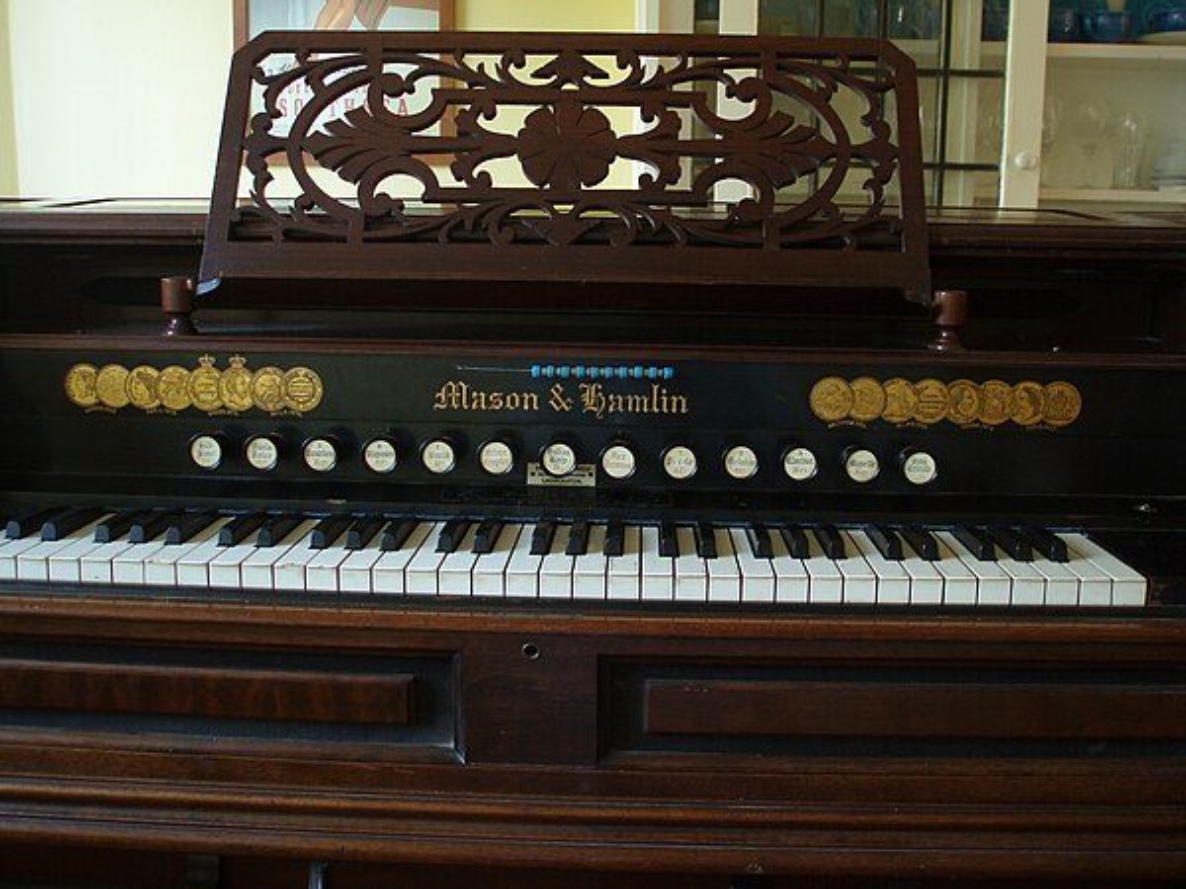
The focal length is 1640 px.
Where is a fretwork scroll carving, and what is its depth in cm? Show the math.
Pixel: (570, 157)
Edge pixels: (220, 157), (920, 168)
Size in pixels = sqrt((920 - 220)**2 + (168 - 157)**2) = 700 px
Real size ~ 54.2 cm
Distance from the camera = focal length * real size / size in pixels = 1640 * 54.2 / 700 = 127.0 cm
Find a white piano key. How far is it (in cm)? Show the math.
Pixel: (48, 550)
Edge pixels: (16, 573), (97, 524)
Size in pixels = sqrt((97 - 16)**2 + (573 - 524)**2) = 95 px
Real size ~ 7.0 cm
Distance from the camera = focal length * real size / size in pixels = 1640 * 7.0 / 95 = 120.8 cm
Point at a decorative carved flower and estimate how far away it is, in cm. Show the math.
Pixel: (566, 147)
Edge pixels: (518, 149), (615, 143)
Size in pixels = sqrt((615 - 518)**2 + (149 - 143)**2) = 97 px
Real size ~ 7.5 cm
Distance from the camera = focal length * real size / size in pixels = 1640 * 7.5 / 97 = 126.8 cm
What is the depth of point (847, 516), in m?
1.29
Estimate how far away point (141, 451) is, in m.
1.31
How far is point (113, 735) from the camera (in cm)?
123.8
